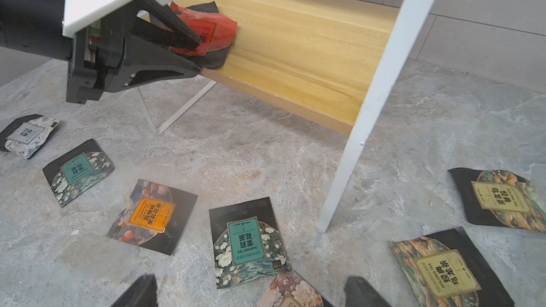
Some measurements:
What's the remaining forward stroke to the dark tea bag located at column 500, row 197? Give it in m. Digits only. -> 0.192
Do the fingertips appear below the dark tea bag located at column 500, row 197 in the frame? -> yes
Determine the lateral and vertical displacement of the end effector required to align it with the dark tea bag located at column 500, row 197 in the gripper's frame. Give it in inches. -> 12.1 to the right and 4.3 down
